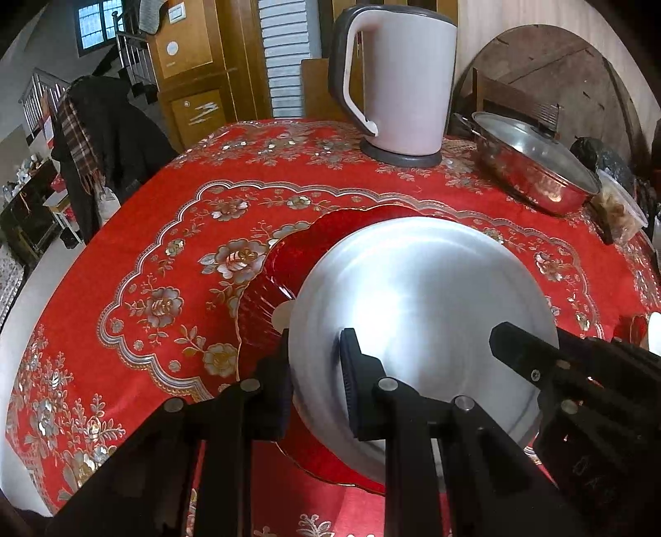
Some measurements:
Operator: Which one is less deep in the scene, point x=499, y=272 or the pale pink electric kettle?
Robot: point x=499, y=272
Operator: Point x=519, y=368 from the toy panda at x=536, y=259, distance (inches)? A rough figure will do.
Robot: no toy panda in view
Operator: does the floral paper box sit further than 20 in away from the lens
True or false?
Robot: not in view
